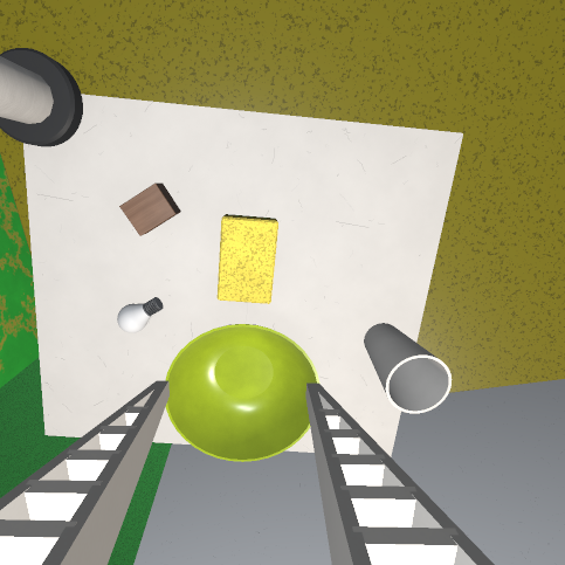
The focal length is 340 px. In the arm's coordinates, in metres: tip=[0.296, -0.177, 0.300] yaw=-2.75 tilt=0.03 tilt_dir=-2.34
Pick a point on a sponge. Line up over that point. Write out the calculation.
Sponge: pixel (247, 259)
Going straight down, the gripper lands at: (248, 258)
Gap right in the image ≈ 0.000 m
Gap up in the image ≈ -0.001 m
Image right, in the arm's axes = (cos(yaw), sin(yaw)) = (cos(-2.75), sin(-2.75)) = (-0.924, -0.382)
Image up, in the arm's axes = (-sin(yaw), cos(yaw)) = (0.382, -0.924)
Move = gap right · image right + gap up · image up = 0.000 · (-0.924, -0.382) + (-0.001) · (0.382, -0.924) = (0.000, 0.001) m
Target = tip + move = (0.296, -0.177) + (0.000, 0.001) = (0.296, -0.176) m
Length of the move = √(0.000² + 0.001²) = 0.001 m
Already lined up (within 0.02 m)? 0.001 < 0.02, so yes
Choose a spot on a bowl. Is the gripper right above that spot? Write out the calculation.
Bowl: pixel (240, 392)
Going straight down, the gripper lands at: (248, 258)
Gap right in the image ≈ -0.011 m
Gap up in the image ≈ -0.186 m
Image right, in the arm's axes = (cos(yaw), sin(yaw)) = (cos(-2.75), sin(-2.75)) = (-0.924, -0.382)
Image up, in the arm's axes = (-sin(yaw), cos(yaw)) = (0.382, -0.924)
Move = gap right · image right + gap up · image up = -0.011 · (-0.924, -0.382) + (-0.186) · (0.382, -0.924) = (-0.061, 0.176) m
Target = tip + move = (0.296, -0.177) + (-0.061, 0.176) = (0.235, -0.001) m
Length of the move = √((-0.061)² + 0.176²) = 0.186 m
Lined up (within 0.02 m)? 0.186 ≥ 0.02, so no
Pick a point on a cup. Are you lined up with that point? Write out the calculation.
Cup: pixel (411, 378)
Going straight down, the gripper lands at: (248, 258)
Gap right in the image ≈ 0.185 m
Gap up in the image ≈ -0.133 m
Image right, in the arm's axes = (cos(yaw), sin(yaw)) = (cos(-2.75), sin(-2.75)) = (-0.924, -0.382)
Image up, in the arm's axes = (-sin(yaw), cos(yaw)) = (0.382, -0.924)
Move = gap right · image right + gap up · image up = 0.185 · (-0.924, -0.382) + (-0.133) · (0.382, -0.924) = (-0.222, 0.052) m
Target = tip + move = (0.296, -0.177) + (-0.222, 0.052) = (0.074, -0.125) m
Length of the move = √((-0.222)² + 0.052²) = 0.228 m
Lined up (within 0.02 m)? 0.228 ≥ 0.02, so no
